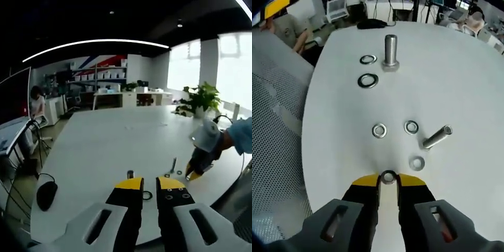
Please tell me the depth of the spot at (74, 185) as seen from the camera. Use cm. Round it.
30
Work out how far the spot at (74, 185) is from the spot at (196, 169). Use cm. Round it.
38
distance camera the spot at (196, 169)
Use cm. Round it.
26
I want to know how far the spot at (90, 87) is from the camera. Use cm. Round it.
501
